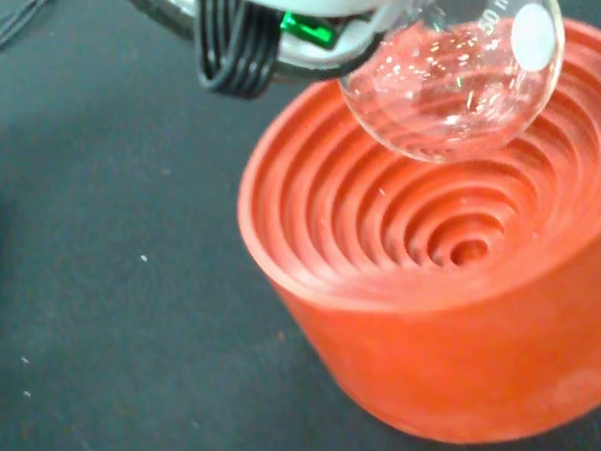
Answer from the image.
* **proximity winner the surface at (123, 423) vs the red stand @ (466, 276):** red stand @ (466, 276)
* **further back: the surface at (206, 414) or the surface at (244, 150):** surface at (244, 150)
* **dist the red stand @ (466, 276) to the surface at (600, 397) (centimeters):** 4.5
